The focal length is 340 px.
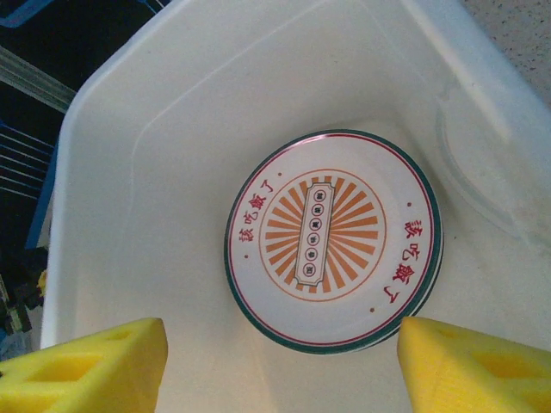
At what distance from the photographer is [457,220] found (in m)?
0.25

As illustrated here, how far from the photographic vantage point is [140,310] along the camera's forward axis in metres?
0.22

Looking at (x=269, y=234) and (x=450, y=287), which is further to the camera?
(x=269, y=234)

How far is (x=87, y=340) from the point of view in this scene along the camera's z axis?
0.08m

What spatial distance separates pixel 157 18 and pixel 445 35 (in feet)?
0.59

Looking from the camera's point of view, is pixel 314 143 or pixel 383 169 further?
pixel 314 143

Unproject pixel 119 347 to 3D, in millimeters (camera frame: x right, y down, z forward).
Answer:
(-35, 30, 73)

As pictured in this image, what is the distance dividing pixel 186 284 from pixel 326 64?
0.650 ft

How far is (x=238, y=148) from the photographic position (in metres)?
0.31

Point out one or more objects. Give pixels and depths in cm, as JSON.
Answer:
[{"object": "bin", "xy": [172, 120], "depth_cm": 26.9}]

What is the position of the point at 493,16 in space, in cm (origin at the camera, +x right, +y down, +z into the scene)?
(18.8, -16.8, 28.9)

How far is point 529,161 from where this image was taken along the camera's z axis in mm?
89

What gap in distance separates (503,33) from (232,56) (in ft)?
0.75

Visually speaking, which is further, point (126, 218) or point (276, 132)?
point (276, 132)

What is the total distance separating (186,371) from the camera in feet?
0.77

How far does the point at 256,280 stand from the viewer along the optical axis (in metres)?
0.29

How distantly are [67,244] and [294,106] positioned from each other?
195mm

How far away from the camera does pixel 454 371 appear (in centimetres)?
6.5
